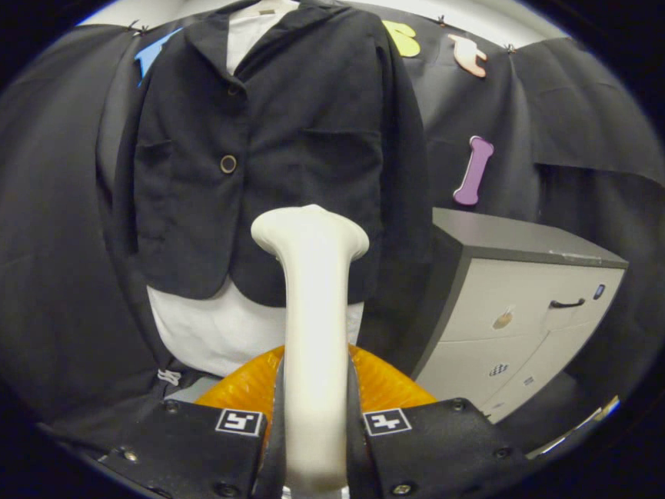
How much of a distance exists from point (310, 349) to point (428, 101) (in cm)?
91.5

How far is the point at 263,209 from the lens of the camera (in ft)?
0.929

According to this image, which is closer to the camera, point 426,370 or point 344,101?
point 344,101

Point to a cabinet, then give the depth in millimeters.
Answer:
(513, 307), 294 millimeters

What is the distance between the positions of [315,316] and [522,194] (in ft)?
3.568

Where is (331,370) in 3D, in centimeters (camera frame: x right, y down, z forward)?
(0.0, 6.3, 10.0)

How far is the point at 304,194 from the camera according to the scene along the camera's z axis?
0.914 feet

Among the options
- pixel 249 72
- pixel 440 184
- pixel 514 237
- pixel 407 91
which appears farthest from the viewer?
pixel 440 184

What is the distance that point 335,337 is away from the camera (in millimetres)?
115

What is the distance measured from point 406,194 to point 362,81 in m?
0.193

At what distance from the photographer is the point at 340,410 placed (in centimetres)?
8.3

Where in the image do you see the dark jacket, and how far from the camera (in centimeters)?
[282, 145], 26.4 centimeters

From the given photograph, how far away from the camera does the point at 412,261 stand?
334 mm

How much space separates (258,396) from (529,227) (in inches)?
25.71

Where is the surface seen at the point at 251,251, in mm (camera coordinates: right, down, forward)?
(-98, 3, 292)

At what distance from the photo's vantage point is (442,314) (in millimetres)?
299

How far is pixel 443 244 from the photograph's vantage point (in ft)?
0.990

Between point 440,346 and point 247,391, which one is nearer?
point 247,391

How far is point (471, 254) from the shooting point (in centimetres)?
26.5

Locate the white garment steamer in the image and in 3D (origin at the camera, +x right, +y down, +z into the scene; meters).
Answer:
(313, 314), at (-0.009, 0.037, 0.121)
